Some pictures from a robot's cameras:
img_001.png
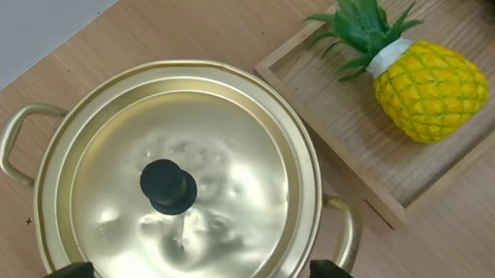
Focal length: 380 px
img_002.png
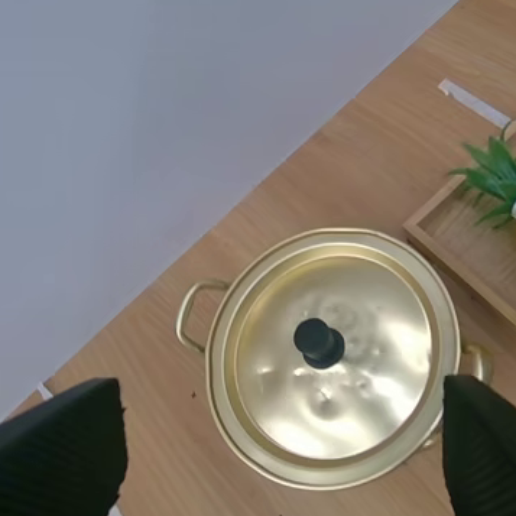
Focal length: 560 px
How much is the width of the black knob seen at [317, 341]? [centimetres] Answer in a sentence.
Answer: To grasp the black knob seen at [317, 341], the gripper must open about 2.6cm.
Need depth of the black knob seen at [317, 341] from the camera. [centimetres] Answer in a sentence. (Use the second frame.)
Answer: The camera sees the black knob seen at [317, 341] at a depth of 33.7cm.
